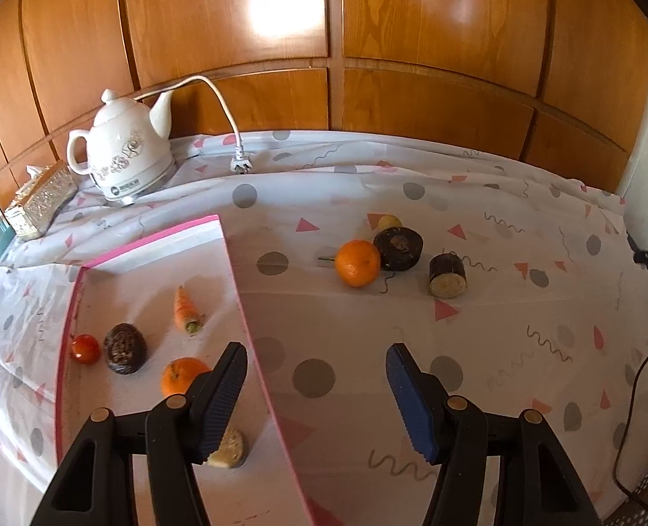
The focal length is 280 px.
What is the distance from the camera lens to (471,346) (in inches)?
8.12

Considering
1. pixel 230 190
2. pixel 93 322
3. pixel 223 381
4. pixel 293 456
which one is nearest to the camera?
pixel 223 381

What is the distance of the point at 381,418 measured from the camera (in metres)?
0.167

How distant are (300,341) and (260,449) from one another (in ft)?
0.296

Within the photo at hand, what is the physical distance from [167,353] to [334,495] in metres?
0.168

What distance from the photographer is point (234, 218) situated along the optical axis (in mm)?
314

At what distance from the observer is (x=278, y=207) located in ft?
1.078

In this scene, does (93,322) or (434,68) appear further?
(434,68)

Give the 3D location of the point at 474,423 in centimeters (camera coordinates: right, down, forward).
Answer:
(4.4, 4.5, 6.1)

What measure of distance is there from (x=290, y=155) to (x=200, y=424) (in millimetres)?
425

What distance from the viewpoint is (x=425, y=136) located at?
0.437 meters

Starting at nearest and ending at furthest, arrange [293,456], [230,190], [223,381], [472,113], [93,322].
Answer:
1. [223,381]
2. [293,456]
3. [93,322]
4. [230,190]
5. [472,113]

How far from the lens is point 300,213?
12.68 inches

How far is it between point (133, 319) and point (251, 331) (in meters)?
0.124

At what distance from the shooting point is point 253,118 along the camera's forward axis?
0.438 metres

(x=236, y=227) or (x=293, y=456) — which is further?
(x=236, y=227)

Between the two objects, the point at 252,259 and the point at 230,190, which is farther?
the point at 230,190

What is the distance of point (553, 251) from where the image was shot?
292 mm

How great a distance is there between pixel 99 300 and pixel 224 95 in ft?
1.269

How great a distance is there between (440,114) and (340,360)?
0.434m

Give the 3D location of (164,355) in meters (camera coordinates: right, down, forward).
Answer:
(-0.132, 0.076, 0.192)

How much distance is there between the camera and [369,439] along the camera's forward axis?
15.7 cm

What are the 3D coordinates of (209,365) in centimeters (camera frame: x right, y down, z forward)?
(-8.8, 7.8, 18.9)
